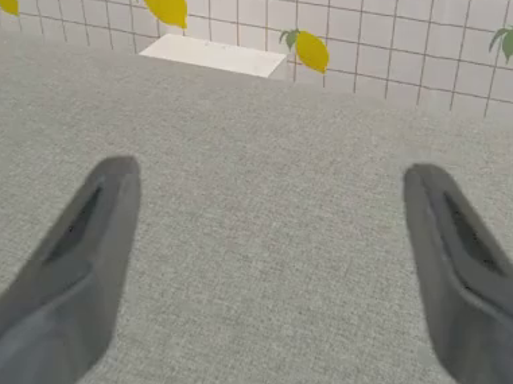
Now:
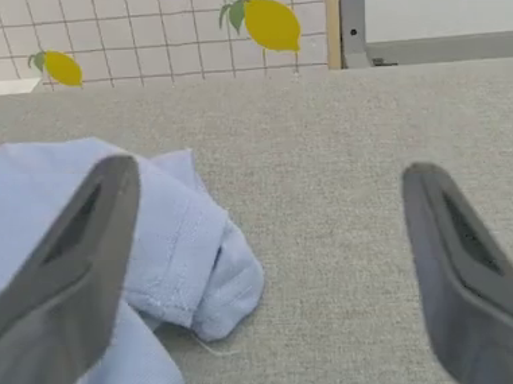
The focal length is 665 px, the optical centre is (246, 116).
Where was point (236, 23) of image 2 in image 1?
[508, 51]
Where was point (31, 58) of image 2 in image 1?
[284, 34]
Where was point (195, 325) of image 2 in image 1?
out of view
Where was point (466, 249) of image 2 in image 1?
on the gripper
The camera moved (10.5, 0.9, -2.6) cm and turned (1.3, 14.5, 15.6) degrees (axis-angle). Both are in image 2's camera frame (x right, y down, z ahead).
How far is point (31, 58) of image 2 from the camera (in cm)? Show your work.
In image 1: (284, 34)
Lens distortion: small
Corrected for the turn = (284, 34) rotated by (-1.3, -14.5, -15.6) degrees = (94, 63)
Disparity in x = 94 − 31 = 63 px
Pixels from centre = 94 − 246 = -152 px
Depth = (focal length × move right − pixels from centre × move ahead) / disparity = (665 × 10.5 − (-152) × (-2.6)) / 63 = (6982.5 − 395.2) / 63 = 6587.3 / 63 = 104.6 cm
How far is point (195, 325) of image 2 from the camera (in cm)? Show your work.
In image 1: out of view, so can't triangulate
Estimated depth ≈ 26.0 cm
